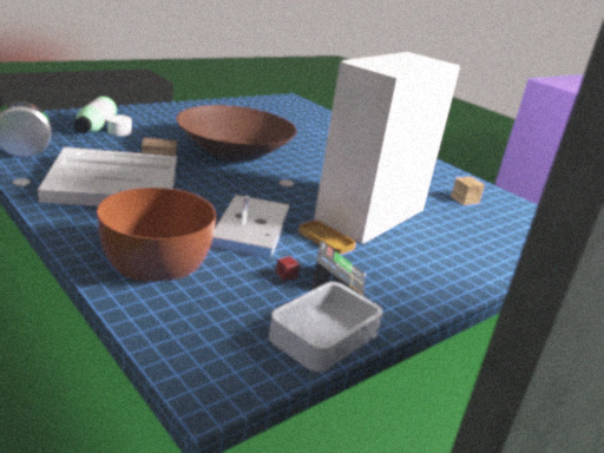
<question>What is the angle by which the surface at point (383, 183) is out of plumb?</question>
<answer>approximately 0 degrees</answer>
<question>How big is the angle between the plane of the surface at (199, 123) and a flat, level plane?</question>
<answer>approximately 42 degrees</answer>
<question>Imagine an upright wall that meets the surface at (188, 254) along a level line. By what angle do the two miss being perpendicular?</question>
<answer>approximately 83 degrees</answer>
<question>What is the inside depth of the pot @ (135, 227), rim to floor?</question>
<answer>approximately 61 mm</answer>
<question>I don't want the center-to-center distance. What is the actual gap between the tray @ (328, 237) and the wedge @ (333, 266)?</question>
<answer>approximately 38 mm</answer>
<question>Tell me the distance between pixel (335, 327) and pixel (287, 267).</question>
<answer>approximately 110 mm</answer>
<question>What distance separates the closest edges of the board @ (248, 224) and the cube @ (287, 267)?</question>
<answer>approximately 33 mm</answer>
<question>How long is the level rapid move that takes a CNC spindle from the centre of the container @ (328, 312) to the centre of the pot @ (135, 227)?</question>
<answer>approximately 242 mm</answer>
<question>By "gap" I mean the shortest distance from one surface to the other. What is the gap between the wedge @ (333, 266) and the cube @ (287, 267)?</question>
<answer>approximately 20 mm</answer>
